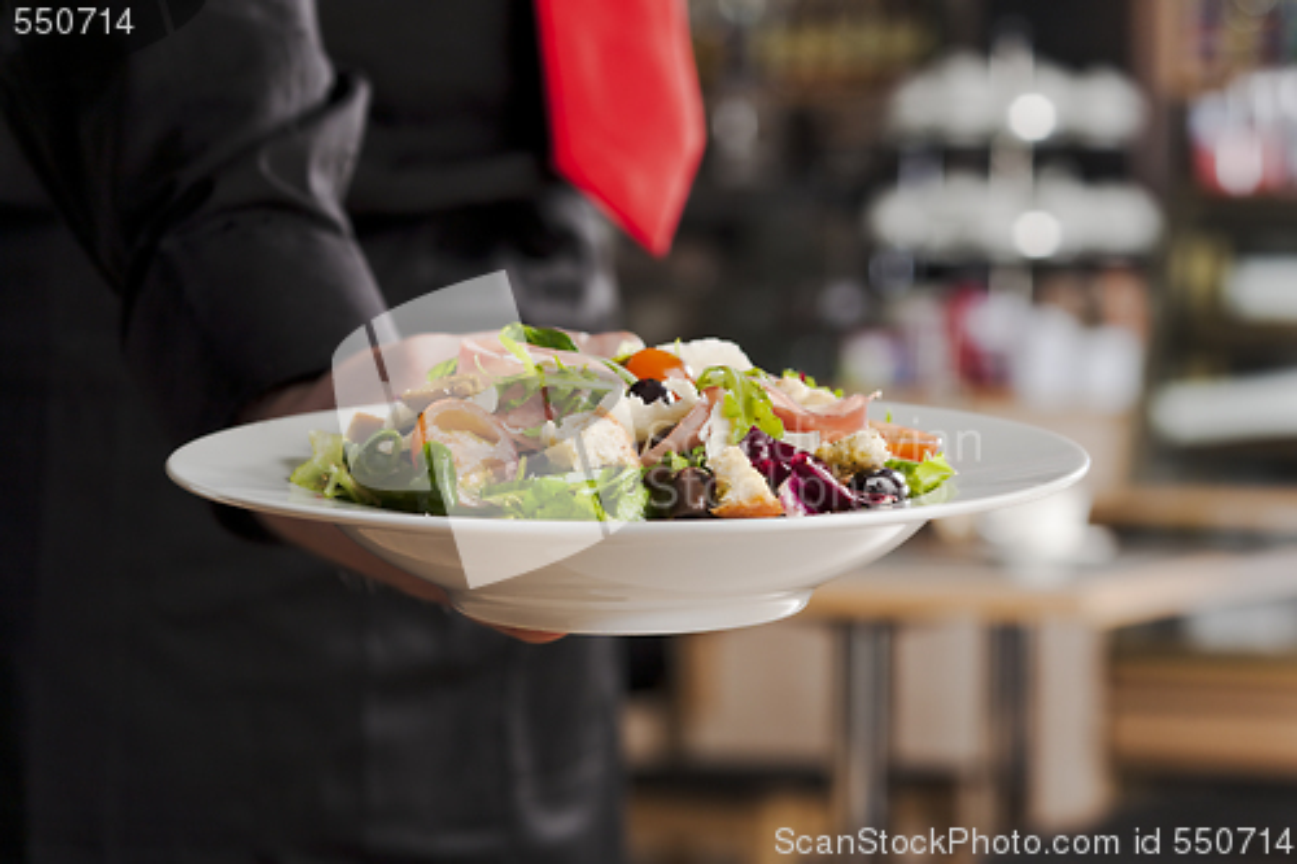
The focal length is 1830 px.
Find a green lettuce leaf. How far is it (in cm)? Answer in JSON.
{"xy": [571, 496], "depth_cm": 55.2}
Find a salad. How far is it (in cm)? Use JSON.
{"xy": [618, 439], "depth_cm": 57.5}
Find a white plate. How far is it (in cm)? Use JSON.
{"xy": [642, 553], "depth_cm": 53.4}
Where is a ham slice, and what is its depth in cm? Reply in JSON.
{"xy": [821, 416], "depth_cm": 61.9}
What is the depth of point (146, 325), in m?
0.690
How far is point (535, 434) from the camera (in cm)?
58.9
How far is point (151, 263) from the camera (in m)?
0.690
